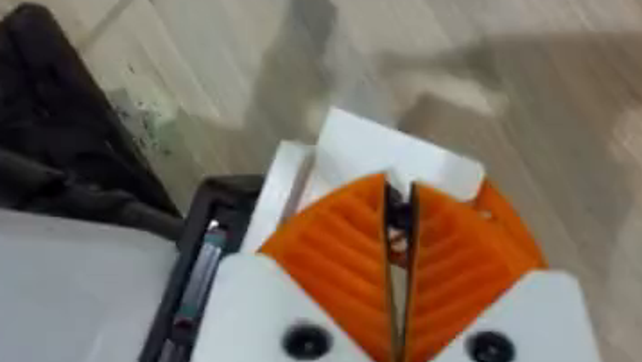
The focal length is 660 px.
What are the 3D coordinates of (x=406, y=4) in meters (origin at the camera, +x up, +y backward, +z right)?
(0.089, -0.325, 0.043)

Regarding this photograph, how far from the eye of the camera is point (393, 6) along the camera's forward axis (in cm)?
32.7

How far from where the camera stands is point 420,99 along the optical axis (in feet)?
1.079

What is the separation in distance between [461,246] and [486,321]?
0.99 inches

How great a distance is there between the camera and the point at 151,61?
1.199ft

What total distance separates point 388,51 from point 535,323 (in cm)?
23.3

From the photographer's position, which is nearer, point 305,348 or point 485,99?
point 305,348

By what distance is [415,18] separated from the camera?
0.325 meters

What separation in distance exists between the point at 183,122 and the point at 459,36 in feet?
0.509

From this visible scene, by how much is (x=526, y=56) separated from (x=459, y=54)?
0.106 feet

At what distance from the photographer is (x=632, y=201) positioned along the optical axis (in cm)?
30.7

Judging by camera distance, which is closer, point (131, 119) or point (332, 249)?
point (332, 249)

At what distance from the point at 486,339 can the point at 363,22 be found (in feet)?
0.798

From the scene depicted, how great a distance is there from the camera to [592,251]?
31.5 centimetres

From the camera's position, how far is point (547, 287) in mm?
124

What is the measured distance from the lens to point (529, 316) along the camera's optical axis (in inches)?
4.64

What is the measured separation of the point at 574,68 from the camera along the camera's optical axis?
30.7 cm

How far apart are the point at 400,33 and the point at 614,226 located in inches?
5.64

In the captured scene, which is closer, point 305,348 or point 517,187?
point 305,348

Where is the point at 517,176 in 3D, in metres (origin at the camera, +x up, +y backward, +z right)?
(0.002, -0.321, 0.098)

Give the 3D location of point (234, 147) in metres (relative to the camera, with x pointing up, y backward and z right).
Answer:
(0.018, -0.359, -0.046)
